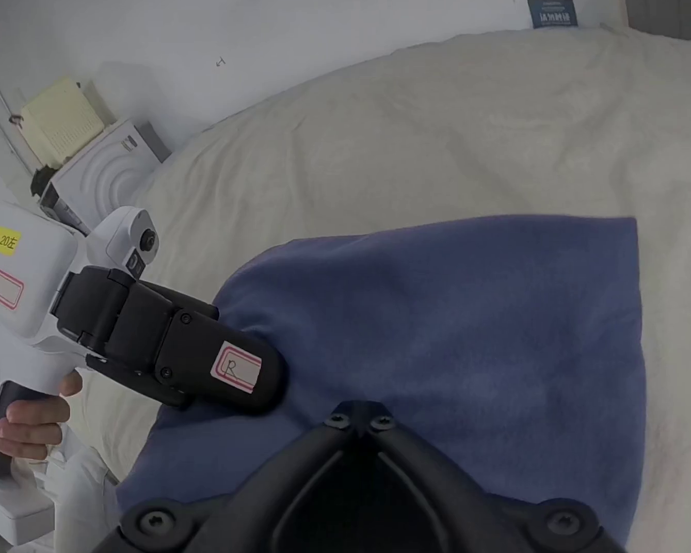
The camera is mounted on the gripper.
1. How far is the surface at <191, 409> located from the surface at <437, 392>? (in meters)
~0.129 m
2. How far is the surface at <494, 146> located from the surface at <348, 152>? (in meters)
~0.165 m
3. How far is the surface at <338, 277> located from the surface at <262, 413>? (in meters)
~0.084 m
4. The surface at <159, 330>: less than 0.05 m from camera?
no
